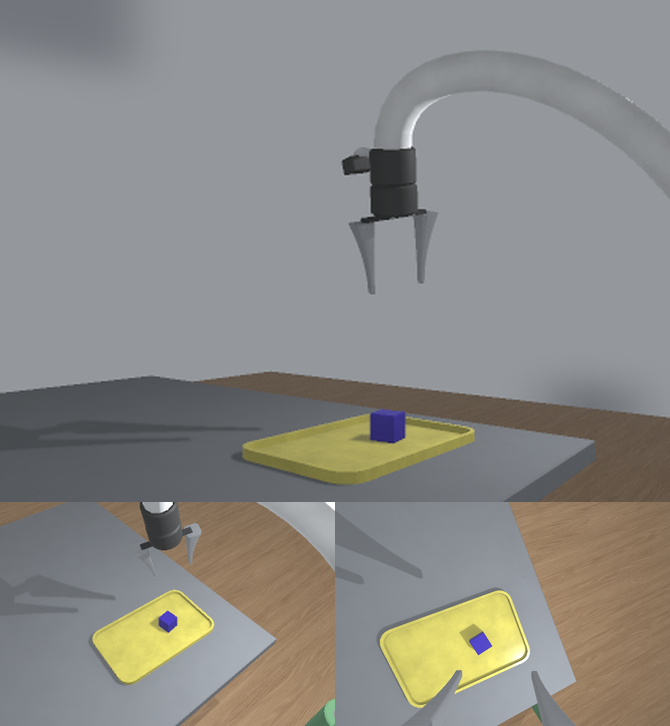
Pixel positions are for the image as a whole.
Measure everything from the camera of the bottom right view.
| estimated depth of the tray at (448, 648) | 37.6 centimetres |
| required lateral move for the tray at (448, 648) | Left |
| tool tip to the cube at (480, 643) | 17.8 centimetres |
